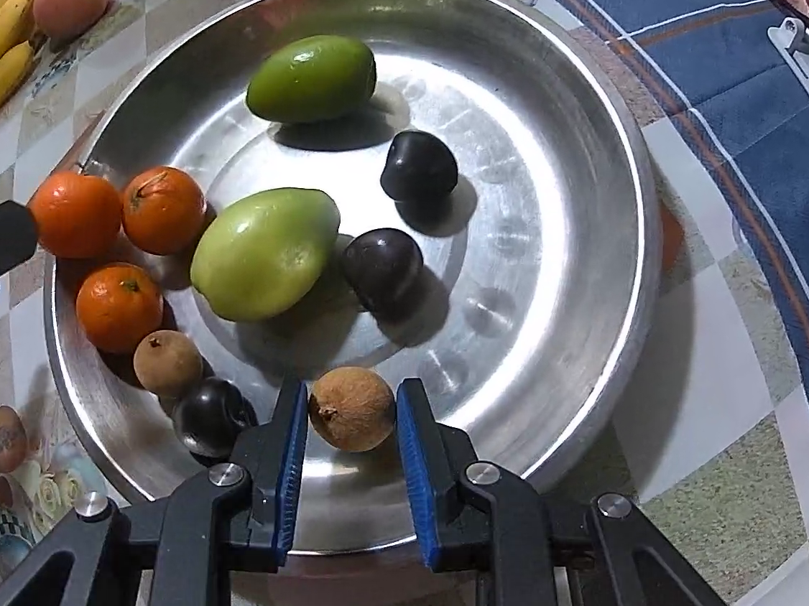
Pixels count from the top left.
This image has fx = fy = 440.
A gripper closing on the green fruit at x=266, y=250 needs an opening of about 51 mm.
Measured in 3D, the distance from the small round brown fruit at x=350, y=402 to the green fruit at x=266, y=250 is 52 mm.
